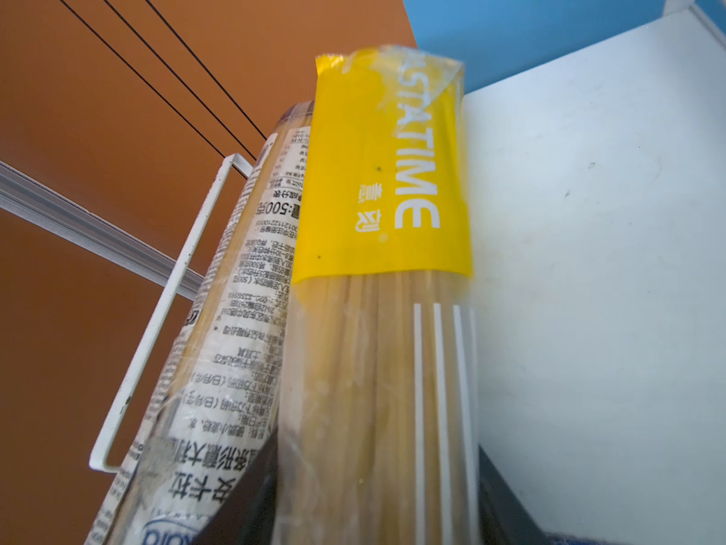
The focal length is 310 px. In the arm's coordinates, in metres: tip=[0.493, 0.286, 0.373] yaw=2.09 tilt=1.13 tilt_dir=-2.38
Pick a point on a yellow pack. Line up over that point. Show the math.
Yellow pack: pixel (376, 164)
Going straight down, the gripper lands at: (372, 438)
Gap right in the picture ≈ 0.019 m
Gap up in the picture ≈ 0.072 m
Picture right, in the arm's axes = (cos(yaw), sin(yaw)) = (cos(2.09), sin(2.09)) = (-0.496, 0.868)
Picture up, in the arm's axes = (-sin(yaw), cos(yaw)) = (-0.868, -0.496)
Move = gap right × picture right + gap up × picture up = 0.019 × (-0.496, 0.868) + 0.072 × (-0.868, -0.496) = (-0.072, -0.019) m
New position = tip + move = (0.493, 0.286) + (-0.072, -0.019) = (0.421, 0.267) m
Distance to move = √((-0.072)² + (-0.019)²) = 0.074 m
Lined up before the move (within 0.02 m)? 0.074 ≥ 0.02, so no
